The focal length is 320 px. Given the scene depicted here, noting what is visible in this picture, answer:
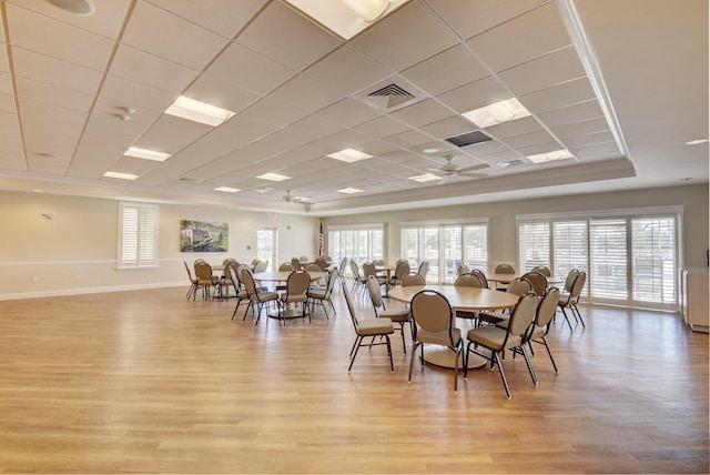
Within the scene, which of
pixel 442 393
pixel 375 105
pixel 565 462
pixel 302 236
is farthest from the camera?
pixel 302 236

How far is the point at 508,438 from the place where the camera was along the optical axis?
91.5 inches

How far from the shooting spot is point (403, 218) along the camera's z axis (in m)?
11.5

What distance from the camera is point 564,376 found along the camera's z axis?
3400mm

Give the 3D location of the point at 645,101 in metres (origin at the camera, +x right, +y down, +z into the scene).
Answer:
(2.67, -1.25, 2.97)

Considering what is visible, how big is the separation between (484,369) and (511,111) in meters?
3.08

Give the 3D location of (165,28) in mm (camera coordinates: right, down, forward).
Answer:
(-1383, -1529, 2361)

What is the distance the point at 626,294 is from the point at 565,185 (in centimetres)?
290

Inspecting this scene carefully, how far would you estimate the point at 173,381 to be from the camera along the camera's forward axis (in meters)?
3.26

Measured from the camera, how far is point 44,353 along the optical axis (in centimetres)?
402

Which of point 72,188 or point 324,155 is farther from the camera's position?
point 72,188

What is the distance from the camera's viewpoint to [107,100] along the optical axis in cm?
353

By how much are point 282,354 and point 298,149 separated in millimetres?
3208

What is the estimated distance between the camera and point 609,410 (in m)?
2.72

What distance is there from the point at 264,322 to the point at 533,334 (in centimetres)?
421

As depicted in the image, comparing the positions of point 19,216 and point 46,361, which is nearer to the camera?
point 46,361

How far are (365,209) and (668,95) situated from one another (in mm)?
8879

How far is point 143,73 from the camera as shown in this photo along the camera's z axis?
2984 millimetres

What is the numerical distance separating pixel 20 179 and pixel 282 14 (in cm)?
848

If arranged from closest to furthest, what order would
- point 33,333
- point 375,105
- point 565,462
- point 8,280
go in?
point 565,462 → point 375,105 → point 33,333 → point 8,280

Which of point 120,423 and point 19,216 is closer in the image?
point 120,423

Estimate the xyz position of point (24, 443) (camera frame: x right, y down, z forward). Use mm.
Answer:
(-2295, 1431, 2246)

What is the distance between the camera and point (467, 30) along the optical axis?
2.35m
